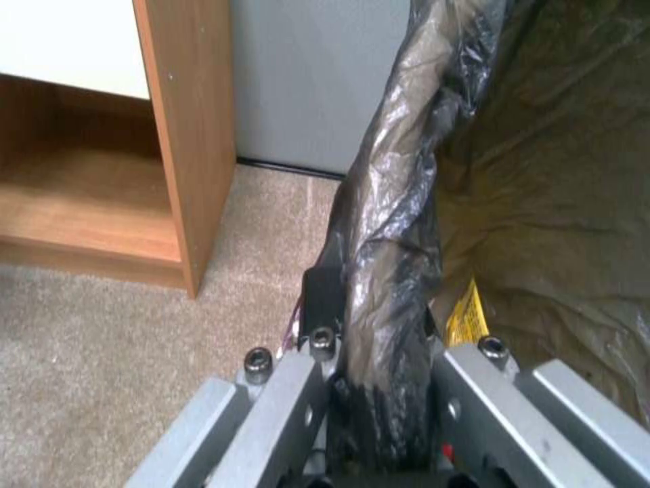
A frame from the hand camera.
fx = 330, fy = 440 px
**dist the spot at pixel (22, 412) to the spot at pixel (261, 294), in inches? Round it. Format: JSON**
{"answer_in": 14}

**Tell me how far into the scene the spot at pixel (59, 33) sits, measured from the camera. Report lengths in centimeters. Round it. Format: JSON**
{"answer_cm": 31}

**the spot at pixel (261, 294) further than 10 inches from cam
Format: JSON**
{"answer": true}

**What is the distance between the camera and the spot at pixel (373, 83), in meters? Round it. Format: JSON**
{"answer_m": 0.67}

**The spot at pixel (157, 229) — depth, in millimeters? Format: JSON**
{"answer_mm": 570}

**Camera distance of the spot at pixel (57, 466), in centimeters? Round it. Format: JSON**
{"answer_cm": 43}

